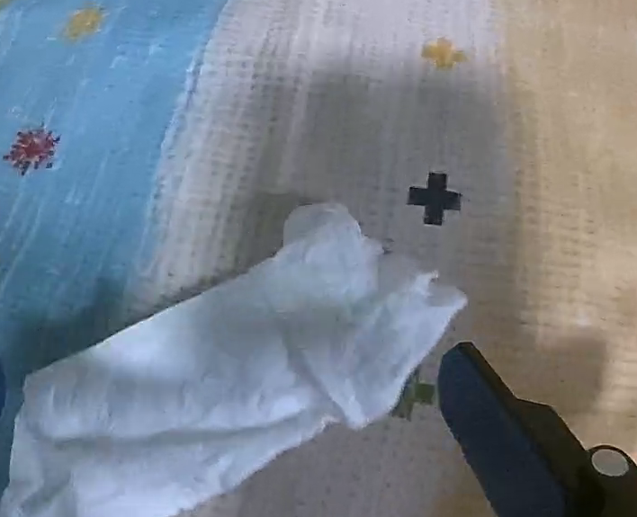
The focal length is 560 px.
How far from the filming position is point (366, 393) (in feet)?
0.458

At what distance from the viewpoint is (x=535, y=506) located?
0.077 meters

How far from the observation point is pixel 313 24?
19.1 centimetres

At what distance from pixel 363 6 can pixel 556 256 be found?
0.374 ft

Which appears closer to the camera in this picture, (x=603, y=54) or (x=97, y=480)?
(x=97, y=480)

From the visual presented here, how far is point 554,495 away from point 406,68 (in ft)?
0.490

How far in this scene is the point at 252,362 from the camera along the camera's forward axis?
135 millimetres

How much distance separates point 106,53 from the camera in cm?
19.3

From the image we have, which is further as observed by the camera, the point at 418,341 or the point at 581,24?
the point at 581,24

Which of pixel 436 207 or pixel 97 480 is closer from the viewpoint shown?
pixel 97 480

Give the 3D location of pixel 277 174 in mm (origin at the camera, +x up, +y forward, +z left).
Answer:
(26, 172, 13)

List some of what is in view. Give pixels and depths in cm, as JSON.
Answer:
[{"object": "bedspread", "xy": [542, 36], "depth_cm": 18.7}, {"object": "crumpled white tissue", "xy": [227, 387], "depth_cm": 13.6}]

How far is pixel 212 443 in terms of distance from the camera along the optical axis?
0.143m

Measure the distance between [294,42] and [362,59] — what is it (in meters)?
0.026

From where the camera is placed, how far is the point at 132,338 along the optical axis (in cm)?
13.0

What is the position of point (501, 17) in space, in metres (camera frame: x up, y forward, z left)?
(0.089, 0.190, -0.073)

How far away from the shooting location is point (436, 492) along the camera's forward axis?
0.460ft

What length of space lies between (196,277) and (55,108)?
9.1 centimetres
